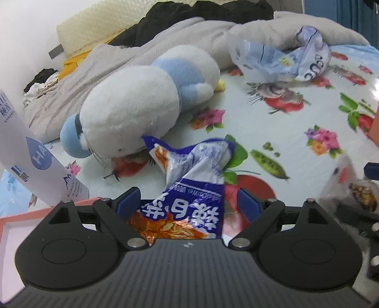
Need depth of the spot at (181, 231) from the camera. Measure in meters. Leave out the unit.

0.130

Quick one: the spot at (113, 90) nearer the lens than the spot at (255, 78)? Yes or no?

Yes

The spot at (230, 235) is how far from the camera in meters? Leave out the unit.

0.142

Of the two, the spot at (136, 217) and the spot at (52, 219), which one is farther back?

spot at (136, 217)

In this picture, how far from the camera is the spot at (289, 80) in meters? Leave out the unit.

0.269

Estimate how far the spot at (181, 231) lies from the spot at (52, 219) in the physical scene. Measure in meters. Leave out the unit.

0.096

